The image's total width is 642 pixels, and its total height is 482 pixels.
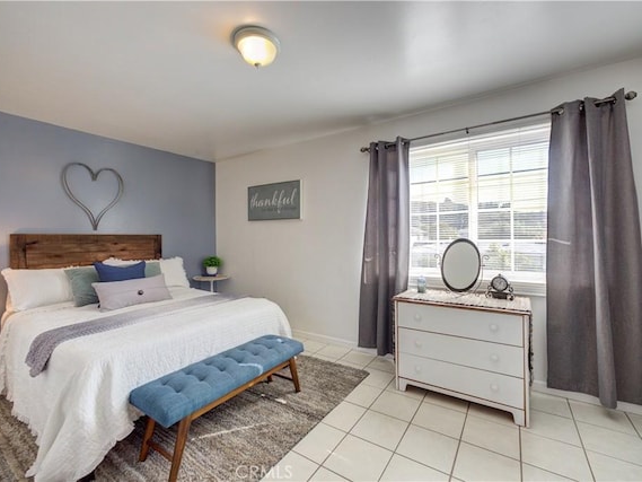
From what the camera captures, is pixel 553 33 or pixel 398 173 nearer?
pixel 553 33

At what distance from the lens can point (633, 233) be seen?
1.85 metres

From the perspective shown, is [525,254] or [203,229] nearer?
[525,254]

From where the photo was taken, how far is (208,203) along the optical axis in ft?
14.3

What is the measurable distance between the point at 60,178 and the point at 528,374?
438 cm

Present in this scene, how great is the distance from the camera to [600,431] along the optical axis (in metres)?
1.77

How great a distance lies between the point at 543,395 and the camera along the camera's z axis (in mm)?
2184

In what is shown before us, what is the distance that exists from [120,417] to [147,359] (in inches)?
11.5

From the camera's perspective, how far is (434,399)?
221 cm

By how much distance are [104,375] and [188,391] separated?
446 millimetres

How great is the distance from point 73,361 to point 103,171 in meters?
2.45

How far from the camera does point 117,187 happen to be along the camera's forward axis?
11.2 feet

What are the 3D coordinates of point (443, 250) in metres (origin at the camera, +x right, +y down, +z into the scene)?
(1.13, 0.08, 2.66)

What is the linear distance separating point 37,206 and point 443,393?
3.97 m

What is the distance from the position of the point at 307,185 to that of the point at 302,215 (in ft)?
1.15

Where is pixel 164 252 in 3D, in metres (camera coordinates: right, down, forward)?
(-2.03, 0.15, 3.86)

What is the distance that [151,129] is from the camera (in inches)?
122

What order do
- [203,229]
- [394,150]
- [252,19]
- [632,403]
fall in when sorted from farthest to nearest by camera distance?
[203,229]
[394,150]
[632,403]
[252,19]

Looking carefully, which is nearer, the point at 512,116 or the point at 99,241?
the point at 512,116

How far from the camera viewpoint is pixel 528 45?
5.86ft

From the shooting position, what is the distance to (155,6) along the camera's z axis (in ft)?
4.81

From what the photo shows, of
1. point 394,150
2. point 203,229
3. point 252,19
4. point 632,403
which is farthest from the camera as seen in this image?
point 203,229

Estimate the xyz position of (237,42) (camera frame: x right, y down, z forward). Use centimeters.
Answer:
(-47, -113, 169)
